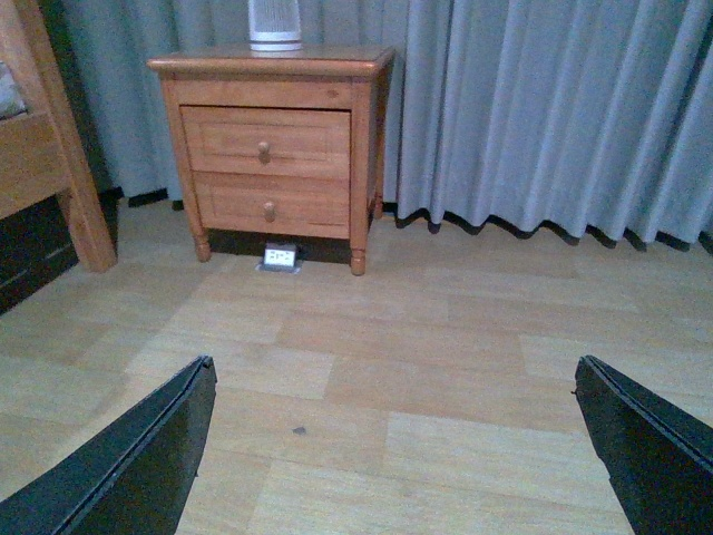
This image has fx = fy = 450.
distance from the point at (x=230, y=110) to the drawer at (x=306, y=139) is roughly 172 mm
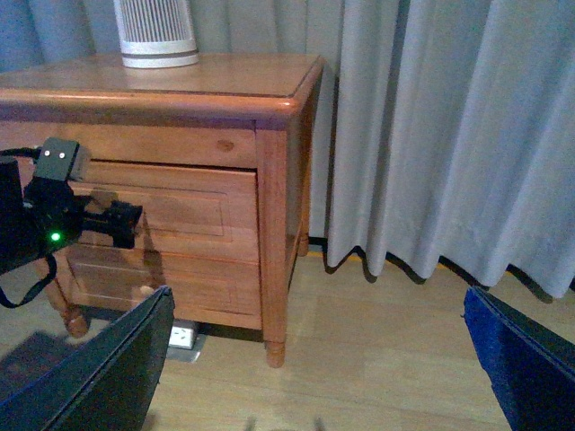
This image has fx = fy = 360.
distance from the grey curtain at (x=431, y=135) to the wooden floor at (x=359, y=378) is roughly 514 mm
